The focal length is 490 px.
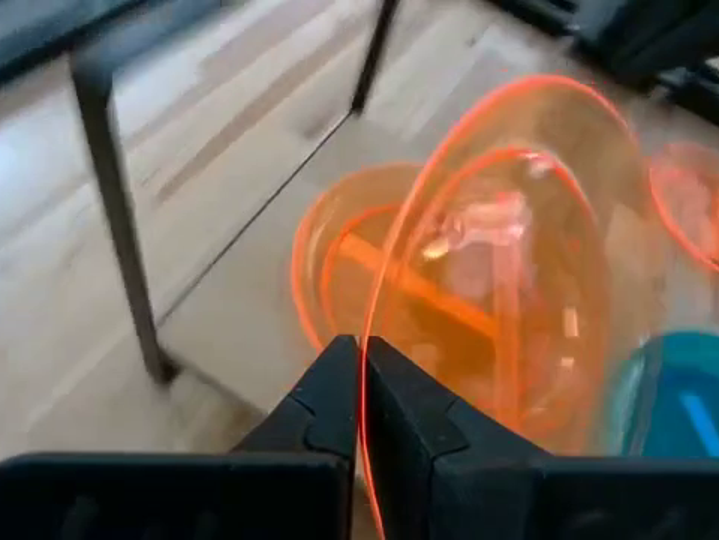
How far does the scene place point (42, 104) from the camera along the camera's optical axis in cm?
31.6

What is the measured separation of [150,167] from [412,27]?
1.061 ft

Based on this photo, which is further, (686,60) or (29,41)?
(29,41)

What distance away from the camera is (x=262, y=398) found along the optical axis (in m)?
0.212

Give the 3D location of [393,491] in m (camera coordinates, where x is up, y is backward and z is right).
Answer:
(-0.035, -0.076, 0.005)

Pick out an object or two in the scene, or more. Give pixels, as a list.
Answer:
- orange plate [495,285]

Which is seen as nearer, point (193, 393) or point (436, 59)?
point (193, 393)

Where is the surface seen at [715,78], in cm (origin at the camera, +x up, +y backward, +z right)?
(20.9, -56.4, 38.9)

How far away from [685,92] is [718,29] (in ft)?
1.207

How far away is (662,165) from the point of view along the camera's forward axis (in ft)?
1.592

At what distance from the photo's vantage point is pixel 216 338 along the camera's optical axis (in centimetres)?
22.0

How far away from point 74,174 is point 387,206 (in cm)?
19.9

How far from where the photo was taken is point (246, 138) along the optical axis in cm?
35.2

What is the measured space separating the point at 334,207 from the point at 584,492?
0.244 meters

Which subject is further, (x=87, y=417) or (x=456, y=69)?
(x=456, y=69)

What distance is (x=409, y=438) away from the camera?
68 millimetres

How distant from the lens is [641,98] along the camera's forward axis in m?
0.548

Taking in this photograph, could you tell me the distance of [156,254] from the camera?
0.928ft
